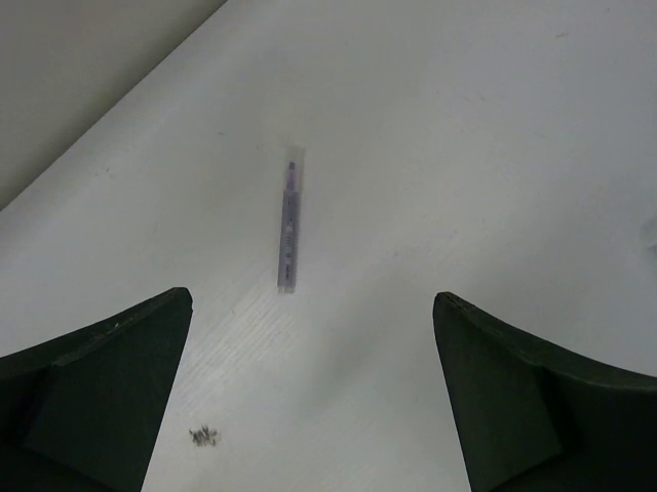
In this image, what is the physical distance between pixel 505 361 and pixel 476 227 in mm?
238

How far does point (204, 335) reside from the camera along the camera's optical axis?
0.31 m

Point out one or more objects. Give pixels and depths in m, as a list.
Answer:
- wall (83, 72): 0.310 m
- thin grey pen (290, 227): 0.316 m

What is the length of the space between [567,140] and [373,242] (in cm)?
17.6

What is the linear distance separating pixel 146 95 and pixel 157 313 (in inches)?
11.23

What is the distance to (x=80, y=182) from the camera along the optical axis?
0.33 meters

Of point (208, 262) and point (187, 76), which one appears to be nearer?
point (208, 262)

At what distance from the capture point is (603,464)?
62mm

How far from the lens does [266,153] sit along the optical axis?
0.33m

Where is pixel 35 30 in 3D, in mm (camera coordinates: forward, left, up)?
(262, 191, 147)

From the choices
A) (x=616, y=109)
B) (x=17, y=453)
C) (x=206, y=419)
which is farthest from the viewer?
(x=616, y=109)

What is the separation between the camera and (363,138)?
32.6cm

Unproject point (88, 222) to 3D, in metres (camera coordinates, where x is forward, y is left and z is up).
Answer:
(0.327, 0.194, 0.024)

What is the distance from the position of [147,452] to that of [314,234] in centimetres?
21.8

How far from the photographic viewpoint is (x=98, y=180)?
332mm

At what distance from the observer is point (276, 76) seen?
33.8 centimetres

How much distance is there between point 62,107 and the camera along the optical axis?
0.32 metres

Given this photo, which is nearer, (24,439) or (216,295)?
(24,439)
